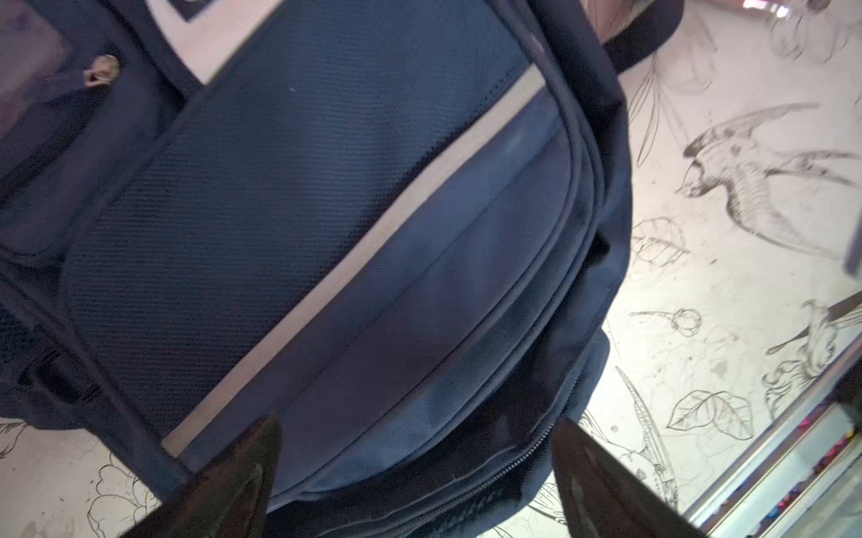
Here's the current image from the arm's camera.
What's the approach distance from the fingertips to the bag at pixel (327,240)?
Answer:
58 millimetres.
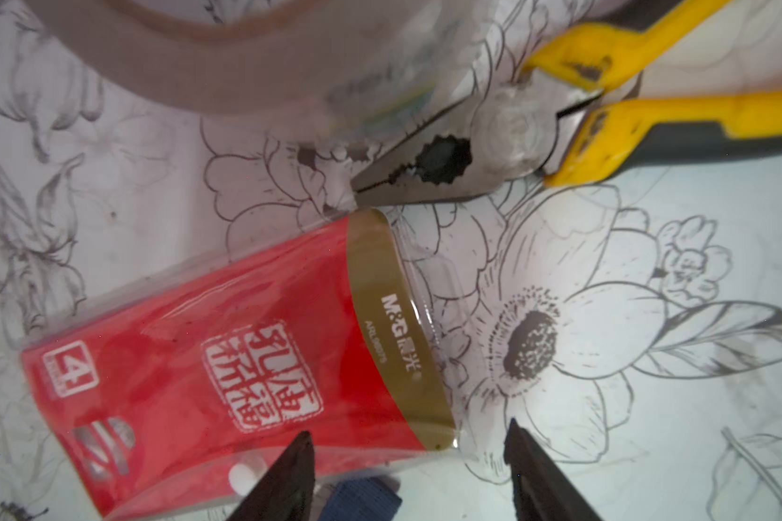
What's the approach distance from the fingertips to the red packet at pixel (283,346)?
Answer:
25 millimetres.
